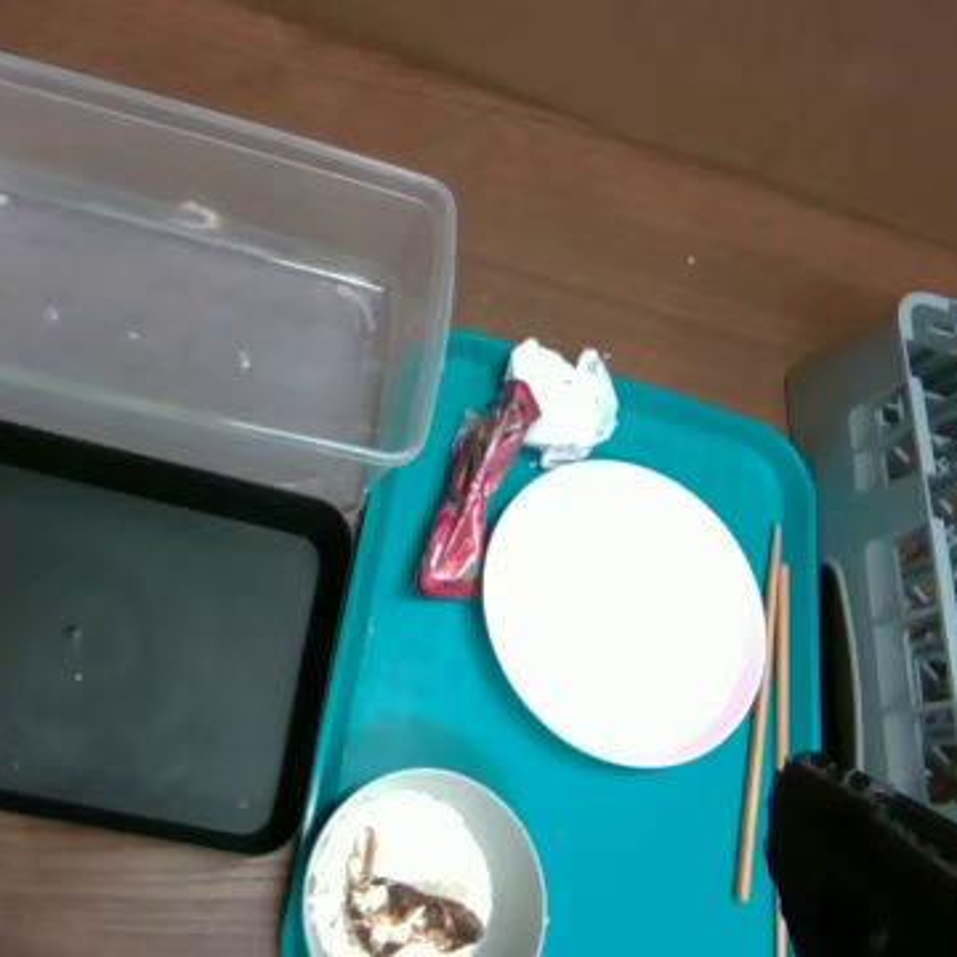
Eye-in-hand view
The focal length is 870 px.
How far do the arm's fingertips sit from the black tray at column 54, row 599?
approx. 40.1 centimetres

Which way to the red wrapper from the tool tip, left or right?
right

Is the gripper going to be short of the red wrapper even after moving 100 centimetres in the direction it points? Answer yes or no.
no

